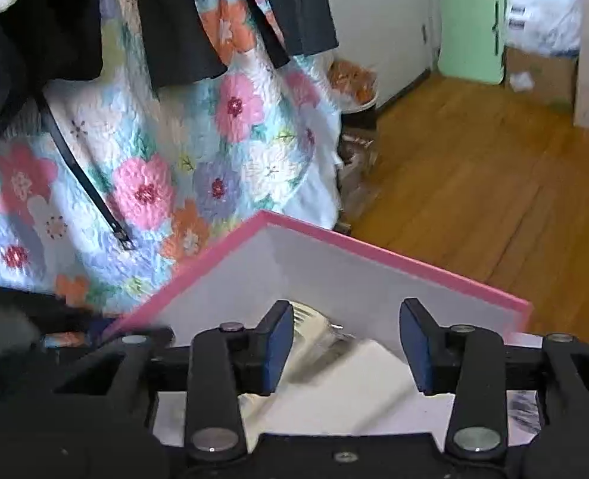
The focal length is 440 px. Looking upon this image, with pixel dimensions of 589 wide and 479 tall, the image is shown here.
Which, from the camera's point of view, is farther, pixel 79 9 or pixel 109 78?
pixel 109 78

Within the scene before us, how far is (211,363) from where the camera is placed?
0.086 metres

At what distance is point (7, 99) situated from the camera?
500 millimetres

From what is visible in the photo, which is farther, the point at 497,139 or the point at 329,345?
the point at 497,139

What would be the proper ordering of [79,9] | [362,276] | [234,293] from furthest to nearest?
[79,9] → [234,293] → [362,276]

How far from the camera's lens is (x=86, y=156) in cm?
78.9

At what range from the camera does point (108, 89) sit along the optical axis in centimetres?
73.8

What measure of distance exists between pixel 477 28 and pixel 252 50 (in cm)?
155.3

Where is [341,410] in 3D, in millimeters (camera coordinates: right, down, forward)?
(30, 119, 292)

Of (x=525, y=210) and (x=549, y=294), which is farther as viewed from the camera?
(x=525, y=210)

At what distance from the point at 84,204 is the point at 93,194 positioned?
0.175ft

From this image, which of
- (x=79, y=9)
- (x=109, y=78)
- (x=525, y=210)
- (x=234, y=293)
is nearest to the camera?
(x=234, y=293)

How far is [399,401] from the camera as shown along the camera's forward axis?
0.298 metres

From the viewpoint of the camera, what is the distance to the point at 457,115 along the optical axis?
6.182 ft

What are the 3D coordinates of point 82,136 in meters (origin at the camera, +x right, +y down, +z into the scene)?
(-0.414, -0.190, 0.772)

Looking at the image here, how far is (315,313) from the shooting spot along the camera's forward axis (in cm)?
36.5

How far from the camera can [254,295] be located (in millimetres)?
362

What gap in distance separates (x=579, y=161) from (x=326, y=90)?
105.6 cm

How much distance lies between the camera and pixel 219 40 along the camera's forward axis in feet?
3.165

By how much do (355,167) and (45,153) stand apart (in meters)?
1.033

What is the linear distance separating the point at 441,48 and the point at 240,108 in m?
1.649

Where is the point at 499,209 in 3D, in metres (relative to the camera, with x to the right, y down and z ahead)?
(0.684, -0.096, 1.371)

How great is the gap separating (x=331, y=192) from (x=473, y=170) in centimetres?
67.1
